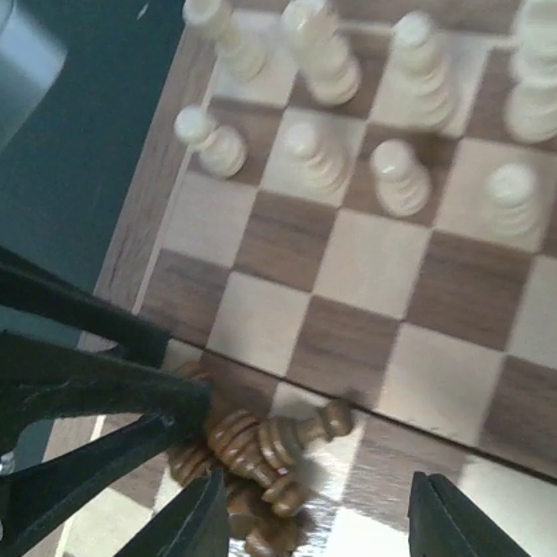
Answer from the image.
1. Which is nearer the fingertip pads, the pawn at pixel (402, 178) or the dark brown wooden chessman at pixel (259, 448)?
the dark brown wooden chessman
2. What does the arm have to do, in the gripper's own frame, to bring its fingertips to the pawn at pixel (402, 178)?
right 0.022 m, up 0.045 m, forward 0.071 m
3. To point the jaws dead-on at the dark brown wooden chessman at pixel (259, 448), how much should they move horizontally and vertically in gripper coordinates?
left 0.017 m, down 0.030 m
